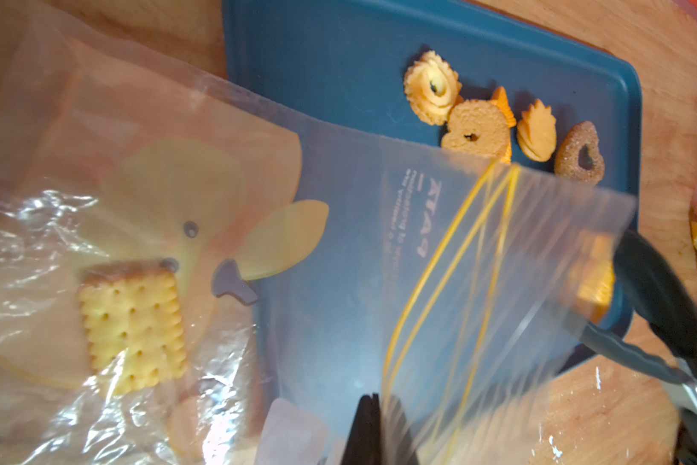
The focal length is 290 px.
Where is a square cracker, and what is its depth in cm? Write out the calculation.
Location: (133, 328)
Edge pixels: (124, 273), (144, 387)
Size in pixels = sqrt((144 - 124)**2 + (387 - 273)**2) = 116 px
Physical size ~ 4.9 cm
Distance from the camera = focal length * physical size / size in pixels = 290 * 4.9 / 116 = 12.2 cm
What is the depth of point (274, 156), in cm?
14.5
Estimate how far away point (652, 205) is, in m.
0.359
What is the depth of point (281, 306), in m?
0.153
